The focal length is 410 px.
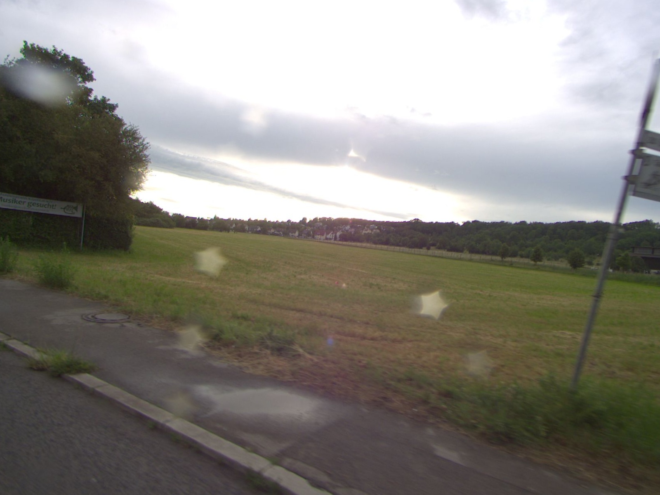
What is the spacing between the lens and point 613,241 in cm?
383

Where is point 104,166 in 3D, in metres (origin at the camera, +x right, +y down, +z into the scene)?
(-11.43, -3.94, 20.95)

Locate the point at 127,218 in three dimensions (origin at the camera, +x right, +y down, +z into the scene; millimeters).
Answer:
(-11710, -1626, 23866)

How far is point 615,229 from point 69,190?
2187 cm

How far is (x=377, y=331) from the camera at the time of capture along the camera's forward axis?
769cm

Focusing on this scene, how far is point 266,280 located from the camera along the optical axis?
1759 centimetres

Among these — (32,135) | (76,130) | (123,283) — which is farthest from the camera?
(76,130)

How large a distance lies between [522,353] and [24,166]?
65.8 ft

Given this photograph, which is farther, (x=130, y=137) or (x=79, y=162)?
(x=130, y=137)

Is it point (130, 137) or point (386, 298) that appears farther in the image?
point (130, 137)

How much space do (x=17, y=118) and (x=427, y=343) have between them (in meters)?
19.6

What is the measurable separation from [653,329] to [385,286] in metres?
11.2

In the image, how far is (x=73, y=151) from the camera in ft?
60.9

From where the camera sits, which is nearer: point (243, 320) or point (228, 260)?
point (243, 320)

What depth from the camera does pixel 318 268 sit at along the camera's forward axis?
3018 centimetres

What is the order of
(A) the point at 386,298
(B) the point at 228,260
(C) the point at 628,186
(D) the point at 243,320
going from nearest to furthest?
1. (C) the point at 628,186
2. (D) the point at 243,320
3. (A) the point at 386,298
4. (B) the point at 228,260

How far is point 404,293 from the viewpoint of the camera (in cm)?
1724

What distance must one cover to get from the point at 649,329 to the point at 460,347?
29.8 feet

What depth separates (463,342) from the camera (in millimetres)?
7349

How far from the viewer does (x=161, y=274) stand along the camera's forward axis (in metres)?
15.3

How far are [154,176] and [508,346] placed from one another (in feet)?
74.4

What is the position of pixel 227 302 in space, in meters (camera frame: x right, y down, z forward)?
(-2.27, 1.18, 9.08)

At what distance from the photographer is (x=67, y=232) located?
21.0 m
